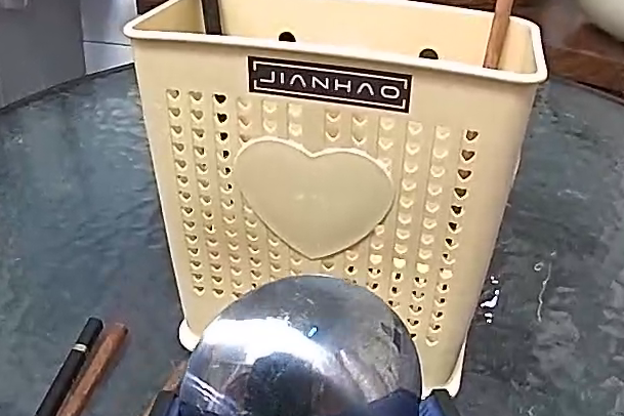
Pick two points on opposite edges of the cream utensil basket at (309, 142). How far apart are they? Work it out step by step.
True size ≈ 13.1 cm
Opposite edges: (149, 143), (503, 209)
Size in the image = sqrt((503 - 149)^2 + (209 - 143)^2) = 360 px
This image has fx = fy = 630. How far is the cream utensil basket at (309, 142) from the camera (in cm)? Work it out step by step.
Depth = focal length * true size / size in the image = 630 * 13.1 / 360 = 22.9 cm
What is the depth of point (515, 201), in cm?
41.3
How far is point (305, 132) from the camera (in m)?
0.210
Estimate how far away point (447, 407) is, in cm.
11.3
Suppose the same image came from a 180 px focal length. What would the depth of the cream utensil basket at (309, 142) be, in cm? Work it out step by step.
Depth = focal length * true size / size in the image = 180 * 13.1 / 360 = 6.5 cm
